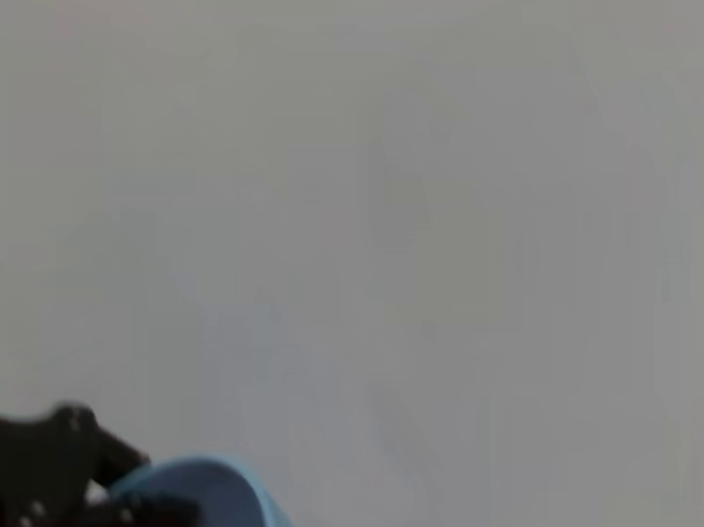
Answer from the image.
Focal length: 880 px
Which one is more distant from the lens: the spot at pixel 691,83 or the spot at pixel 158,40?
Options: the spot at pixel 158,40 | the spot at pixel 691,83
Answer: the spot at pixel 158,40
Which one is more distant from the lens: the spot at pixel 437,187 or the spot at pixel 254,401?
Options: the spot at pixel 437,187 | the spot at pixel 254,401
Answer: the spot at pixel 254,401
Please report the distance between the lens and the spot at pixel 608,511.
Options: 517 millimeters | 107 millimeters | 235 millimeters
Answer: 517 millimeters
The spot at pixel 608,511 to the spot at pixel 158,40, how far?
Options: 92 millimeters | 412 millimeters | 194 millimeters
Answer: 412 millimeters
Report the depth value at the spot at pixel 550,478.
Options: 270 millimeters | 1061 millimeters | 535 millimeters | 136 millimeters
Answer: 535 millimeters
